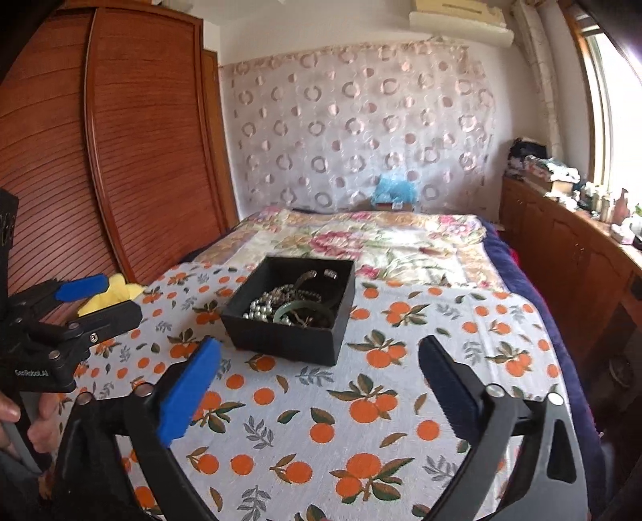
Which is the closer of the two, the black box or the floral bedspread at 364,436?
The floral bedspread.
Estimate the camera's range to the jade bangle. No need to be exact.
0.30 m.
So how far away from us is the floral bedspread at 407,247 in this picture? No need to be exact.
1.05 m.
